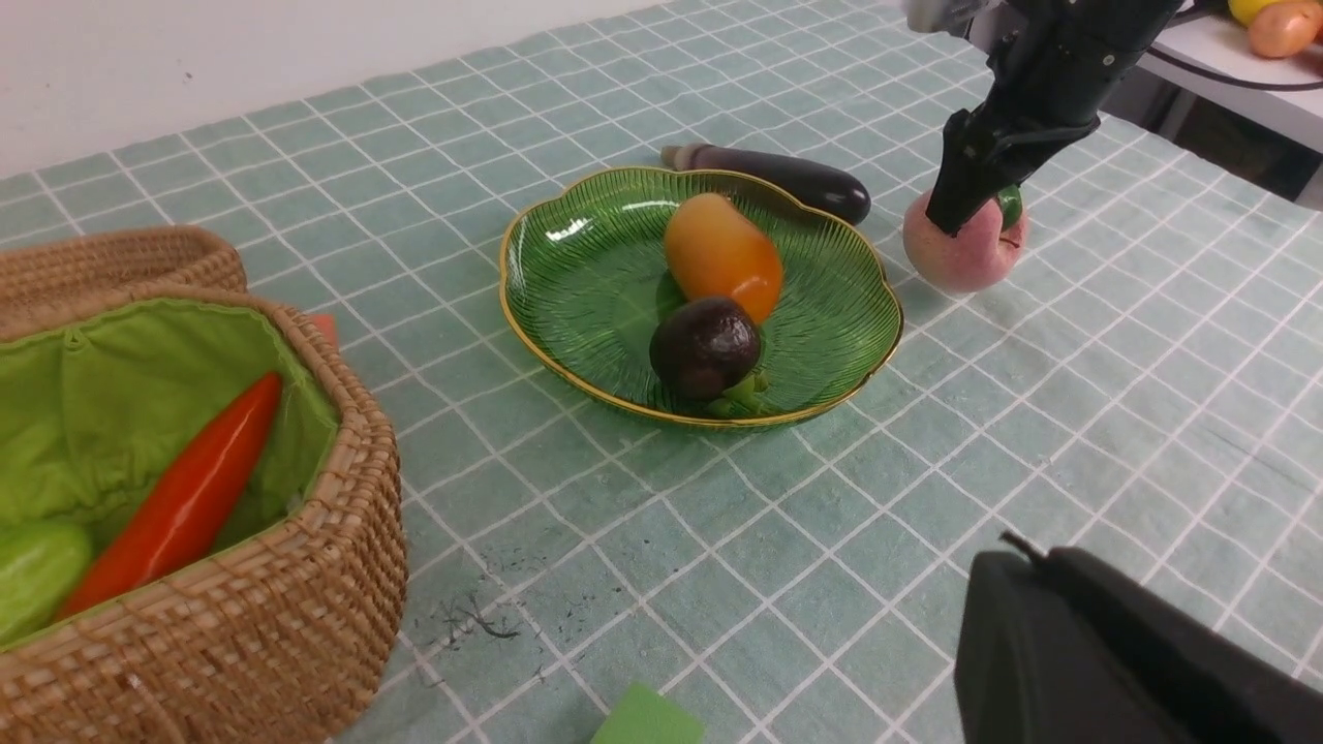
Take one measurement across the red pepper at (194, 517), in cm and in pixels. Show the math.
Actual size ≈ 2.9 cm
Edges: (155, 487), (216, 534)
Size in pixels = √((216 - 155)² + (534 - 487)²) = 77 px
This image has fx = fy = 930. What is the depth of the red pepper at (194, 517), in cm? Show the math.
Depth = focal length × actual size / size in pixels = 930 × 2.9 / 77 = 35.0 cm
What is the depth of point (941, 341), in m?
0.595
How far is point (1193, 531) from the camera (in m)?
0.502
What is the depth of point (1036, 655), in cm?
9.1
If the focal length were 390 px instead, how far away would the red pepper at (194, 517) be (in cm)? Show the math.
Depth = focal length × actual size / size in pixels = 390 × 2.9 / 77 = 14.7 cm
